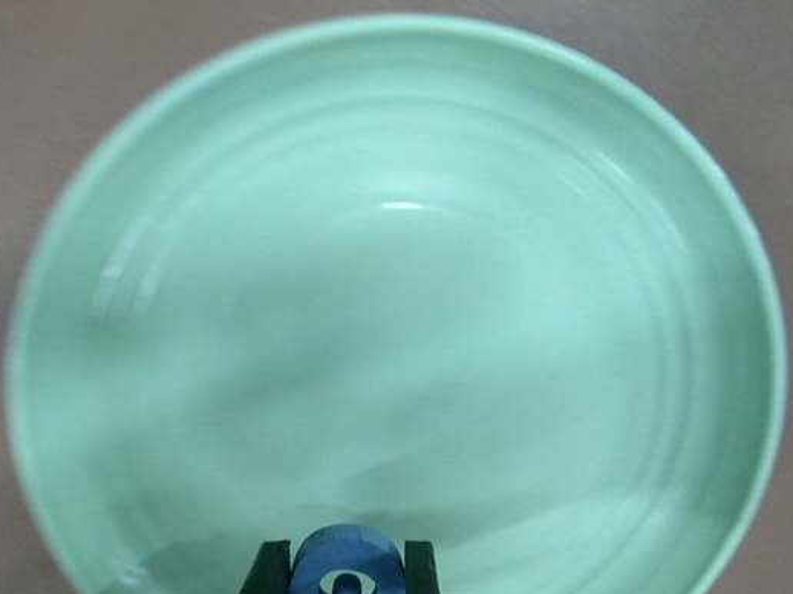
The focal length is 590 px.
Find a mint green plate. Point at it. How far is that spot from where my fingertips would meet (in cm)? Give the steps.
Where the fingertips would meet: pixel (346, 573), depth: about 16.4 cm
Mint green plate: pixel (400, 274), depth: about 16.5 cm
Ahead = object depth - fingertip depth = 16.5 - 16.4 = 0.1 cm
Right of the fingertips: about 1.5 cm
Down from the fingertips: about -8.3 cm
Straight-line distance = sqrt(ahead^2 + right^2 + down^2) = sqrt(0.1^2 + 1.5^2 + (-8.3)^2) = 8.4 cm
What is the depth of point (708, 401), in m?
0.169
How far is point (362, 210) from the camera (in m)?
0.160
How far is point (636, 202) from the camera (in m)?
0.155
